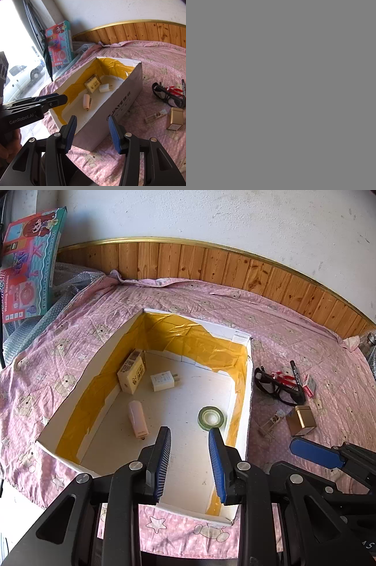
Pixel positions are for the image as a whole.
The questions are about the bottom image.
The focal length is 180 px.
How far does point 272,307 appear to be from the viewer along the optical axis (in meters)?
0.676

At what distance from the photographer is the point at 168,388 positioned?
1.172 ft

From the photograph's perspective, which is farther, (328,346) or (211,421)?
(328,346)

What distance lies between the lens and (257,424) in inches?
12.84

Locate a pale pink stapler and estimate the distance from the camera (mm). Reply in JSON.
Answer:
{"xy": [138, 419], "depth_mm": 268}

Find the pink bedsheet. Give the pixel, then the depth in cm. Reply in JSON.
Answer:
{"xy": [319, 352], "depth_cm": 55.8}

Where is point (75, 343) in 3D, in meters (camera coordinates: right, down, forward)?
(-0.301, -0.094, 0.402)

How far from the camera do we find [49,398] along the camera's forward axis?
0.983ft

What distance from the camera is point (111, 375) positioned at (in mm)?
294

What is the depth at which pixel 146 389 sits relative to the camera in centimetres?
34.9

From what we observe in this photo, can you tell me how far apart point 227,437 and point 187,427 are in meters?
0.073

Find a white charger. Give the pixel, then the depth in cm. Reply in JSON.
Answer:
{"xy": [163, 380], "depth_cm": 34.4}

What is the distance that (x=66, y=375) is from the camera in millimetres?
345

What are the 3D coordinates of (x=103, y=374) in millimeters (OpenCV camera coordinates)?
(-138, -7, 268)

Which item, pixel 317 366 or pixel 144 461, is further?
pixel 317 366

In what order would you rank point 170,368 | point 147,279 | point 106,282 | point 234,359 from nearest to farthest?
1. point 234,359
2. point 170,368
3. point 106,282
4. point 147,279

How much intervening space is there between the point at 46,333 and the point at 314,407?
818 mm

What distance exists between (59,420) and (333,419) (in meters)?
0.589

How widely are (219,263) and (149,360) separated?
0.503 meters

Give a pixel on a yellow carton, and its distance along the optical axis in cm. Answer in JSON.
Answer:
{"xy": [131, 372], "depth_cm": 31.1}

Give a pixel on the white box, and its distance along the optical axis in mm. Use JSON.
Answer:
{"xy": [249, 392], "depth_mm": 220}

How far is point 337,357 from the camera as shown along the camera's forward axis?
1.875ft
